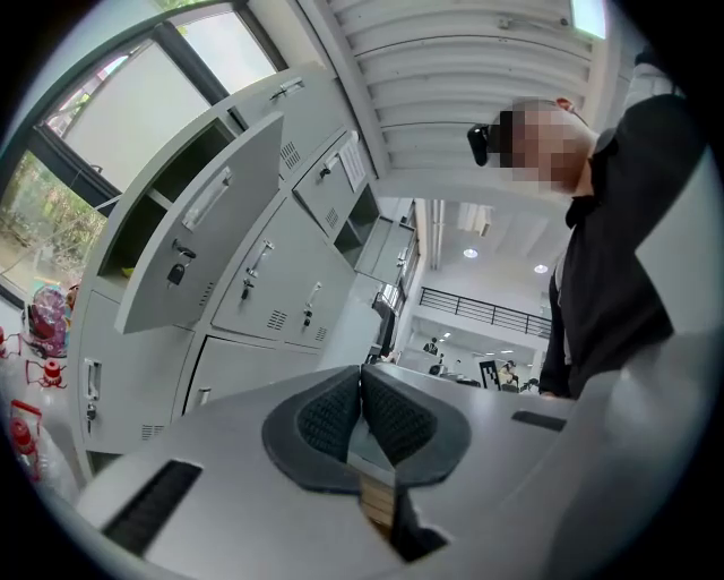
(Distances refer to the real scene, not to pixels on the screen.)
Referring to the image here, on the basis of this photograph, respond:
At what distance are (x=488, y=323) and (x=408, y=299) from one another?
10.180 feet

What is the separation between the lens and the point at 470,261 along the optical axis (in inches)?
207.42

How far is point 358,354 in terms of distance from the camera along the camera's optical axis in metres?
1.139

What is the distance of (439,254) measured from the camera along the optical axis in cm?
527.2

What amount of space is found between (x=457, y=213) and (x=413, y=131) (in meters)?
3.552

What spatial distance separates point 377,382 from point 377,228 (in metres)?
1.047

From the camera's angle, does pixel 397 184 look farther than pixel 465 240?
No

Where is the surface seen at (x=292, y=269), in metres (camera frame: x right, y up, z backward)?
(-0.237, 0.062, -0.565)

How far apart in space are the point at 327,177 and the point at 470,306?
6.284 m

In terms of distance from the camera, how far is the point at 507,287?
16.158 feet

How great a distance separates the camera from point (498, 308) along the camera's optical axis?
16.301ft

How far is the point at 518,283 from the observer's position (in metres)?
4.777

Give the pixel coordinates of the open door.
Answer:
(198, 221)

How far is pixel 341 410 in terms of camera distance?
0.084 m

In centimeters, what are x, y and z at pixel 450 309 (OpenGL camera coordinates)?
(309.2, -79.0, -545.4)

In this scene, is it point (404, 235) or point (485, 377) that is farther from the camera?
point (404, 235)

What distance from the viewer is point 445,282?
5582 mm

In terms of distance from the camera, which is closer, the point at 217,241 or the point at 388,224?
the point at 217,241
